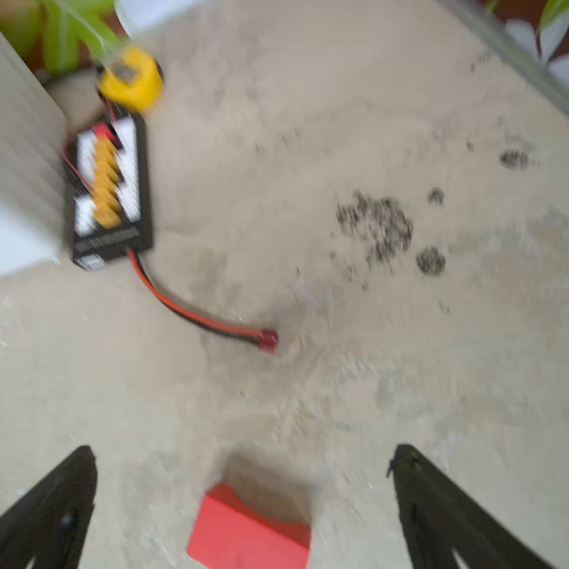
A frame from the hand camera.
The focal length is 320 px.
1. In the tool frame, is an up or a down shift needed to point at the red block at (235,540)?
It's down in the gripper's frame.
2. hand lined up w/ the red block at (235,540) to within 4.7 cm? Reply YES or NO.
NO
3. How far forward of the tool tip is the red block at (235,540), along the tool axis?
The red block at (235,540): 3.1 cm.
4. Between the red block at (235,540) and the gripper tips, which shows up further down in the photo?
In the photo, the red block at (235,540) appears further down.
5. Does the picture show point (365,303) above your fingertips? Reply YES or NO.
YES.
